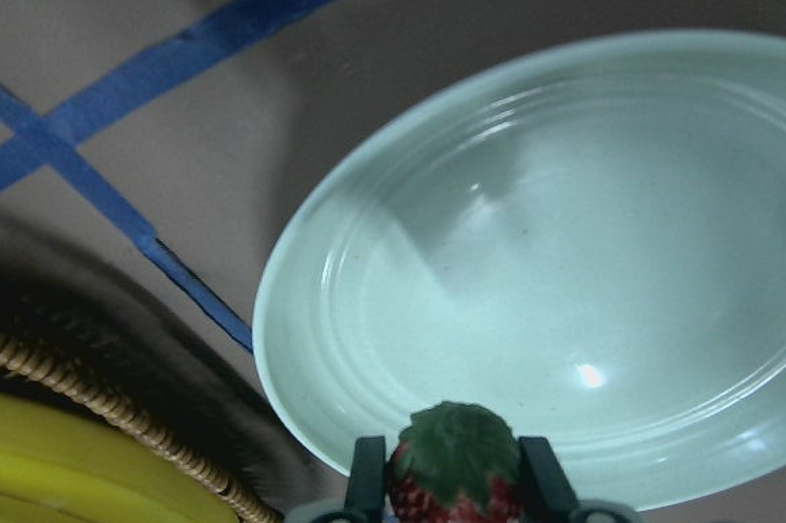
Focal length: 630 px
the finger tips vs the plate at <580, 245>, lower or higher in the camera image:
Lower
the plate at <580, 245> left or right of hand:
Right
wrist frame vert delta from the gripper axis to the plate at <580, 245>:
52 mm up
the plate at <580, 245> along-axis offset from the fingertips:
31 mm
